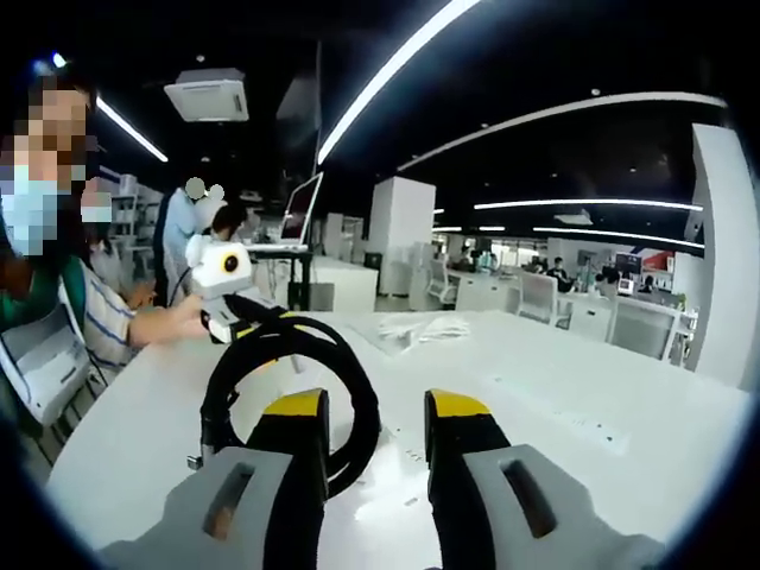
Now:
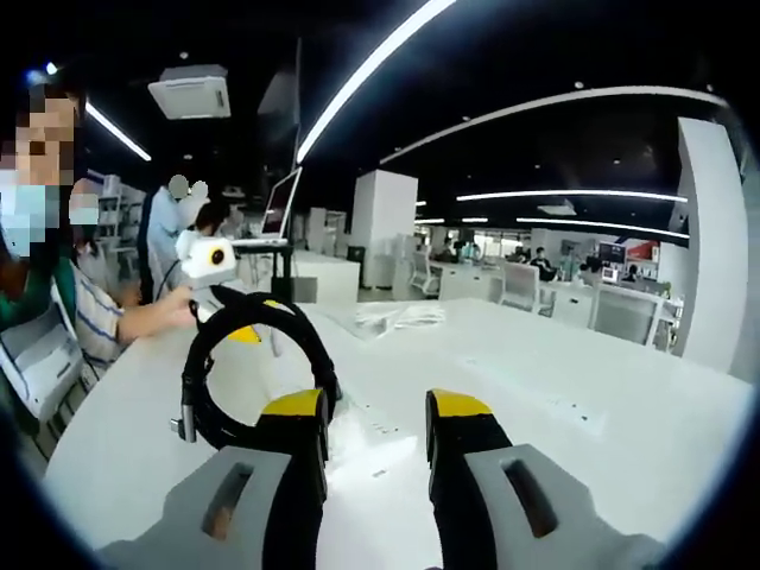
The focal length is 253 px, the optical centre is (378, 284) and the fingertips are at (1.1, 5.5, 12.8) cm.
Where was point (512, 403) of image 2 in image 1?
[537, 422]
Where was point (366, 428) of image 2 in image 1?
[398, 453]
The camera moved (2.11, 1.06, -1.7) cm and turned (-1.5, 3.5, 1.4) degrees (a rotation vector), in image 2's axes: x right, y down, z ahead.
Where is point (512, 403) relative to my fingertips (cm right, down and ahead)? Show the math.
Same point in image 1: (537, 422)
Lens distortion: too large to triangulate
Depth by eye ≈ 28.7 cm
Right of the camera ≈ 18.7 cm
Down from the camera ≈ 16.5 cm
Offset = (right, down, depth) - fingertips = (18.7, 16.5, 28.7) - (1.1, 5.5, 12.8) = (17.6, 11.0, 15.9) cm
Between the fingers? no
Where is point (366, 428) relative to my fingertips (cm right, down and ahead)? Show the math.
Same point in image 1: (398, 453)
Lens distortion: too large to triangulate
Depth by eye ≈ 23.4 cm
Right of the camera ≈ -1.3 cm
Down from the camera ≈ 15.1 cm
Offset = (right, down, depth) - fingertips = (-1.3, 15.1, 23.4) - (1.1, 5.5, 12.8) = (-2.4, 9.6, 10.6) cm
Between the fingers? no
